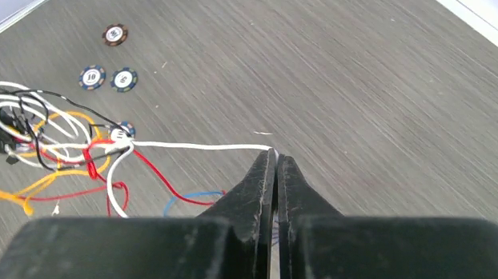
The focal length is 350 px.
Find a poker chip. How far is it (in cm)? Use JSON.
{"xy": [93, 75], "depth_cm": 51.9}
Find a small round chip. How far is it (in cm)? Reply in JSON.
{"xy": [114, 35], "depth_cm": 54.1}
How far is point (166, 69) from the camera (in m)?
0.515
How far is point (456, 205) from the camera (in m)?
0.420
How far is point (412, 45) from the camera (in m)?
0.496
